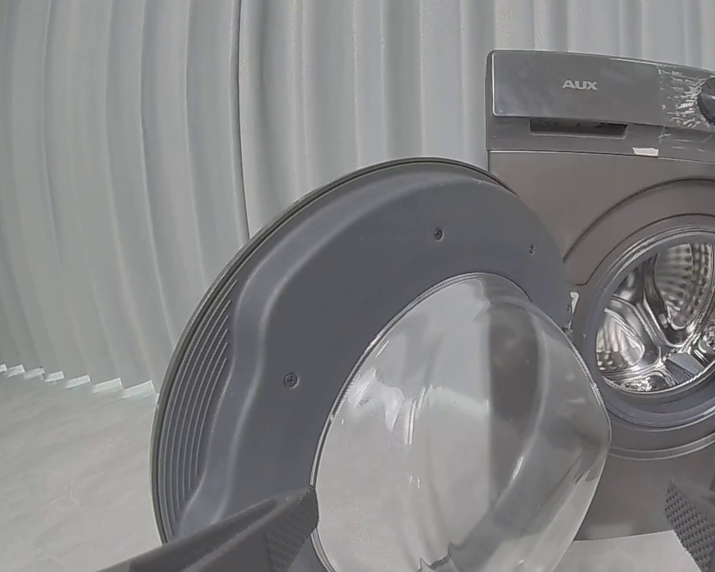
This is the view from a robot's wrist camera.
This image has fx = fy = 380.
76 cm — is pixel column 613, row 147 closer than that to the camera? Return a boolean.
True
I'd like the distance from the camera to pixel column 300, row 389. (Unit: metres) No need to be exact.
About 0.20 m.
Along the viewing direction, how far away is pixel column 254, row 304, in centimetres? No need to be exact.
About 20 cm.
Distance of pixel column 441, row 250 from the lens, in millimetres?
About 251 mm.
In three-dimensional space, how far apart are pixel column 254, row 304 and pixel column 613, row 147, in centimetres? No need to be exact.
About 43 cm.
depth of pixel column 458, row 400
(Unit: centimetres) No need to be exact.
About 22 cm.
